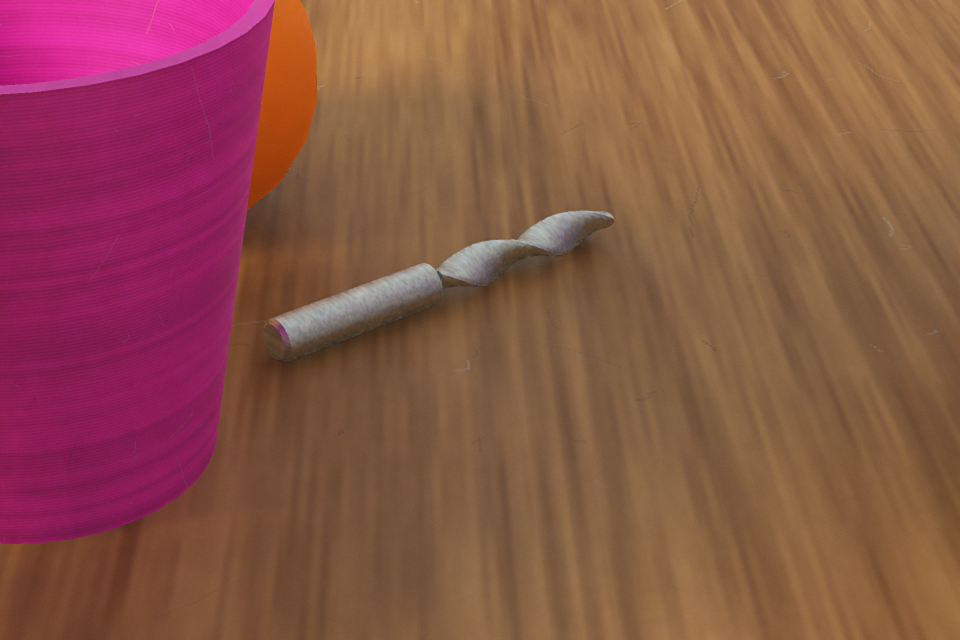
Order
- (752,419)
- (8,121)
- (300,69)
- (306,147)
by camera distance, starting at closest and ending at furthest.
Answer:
1. (8,121)
2. (752,419)
3. (300,69)
4. (306,147)

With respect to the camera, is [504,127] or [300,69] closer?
[300,69]

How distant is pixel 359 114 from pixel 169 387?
0.169 metres

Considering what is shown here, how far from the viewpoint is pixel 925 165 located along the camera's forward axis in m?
0.413

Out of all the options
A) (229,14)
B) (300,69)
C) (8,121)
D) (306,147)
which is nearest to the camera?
(8,121)

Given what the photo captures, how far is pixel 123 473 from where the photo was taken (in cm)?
27.6

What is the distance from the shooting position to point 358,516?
11.27 inches

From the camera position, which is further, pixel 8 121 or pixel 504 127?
pixel 504 127

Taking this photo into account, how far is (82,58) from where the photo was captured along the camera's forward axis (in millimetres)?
304

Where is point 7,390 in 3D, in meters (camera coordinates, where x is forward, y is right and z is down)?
(0.258, -0.068, 0.010)

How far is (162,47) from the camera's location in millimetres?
298

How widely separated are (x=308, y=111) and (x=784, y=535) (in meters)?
0.134

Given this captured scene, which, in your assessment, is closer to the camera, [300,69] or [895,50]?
[300,69]

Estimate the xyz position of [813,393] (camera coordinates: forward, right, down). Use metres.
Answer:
(0.323, 0.060, 0.013)

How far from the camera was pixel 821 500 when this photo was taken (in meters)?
0.294

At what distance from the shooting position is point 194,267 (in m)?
0.264

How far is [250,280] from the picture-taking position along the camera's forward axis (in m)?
0.355

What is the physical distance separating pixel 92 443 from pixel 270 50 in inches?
4.06

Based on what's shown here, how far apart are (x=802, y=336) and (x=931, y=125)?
116 millimetres

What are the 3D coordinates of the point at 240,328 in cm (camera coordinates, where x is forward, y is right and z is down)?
(33.8, -4.5, 0.2)

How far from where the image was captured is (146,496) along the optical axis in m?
0.282

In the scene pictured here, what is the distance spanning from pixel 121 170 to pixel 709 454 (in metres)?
0.115

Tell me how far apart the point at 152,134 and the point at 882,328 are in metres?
0.161
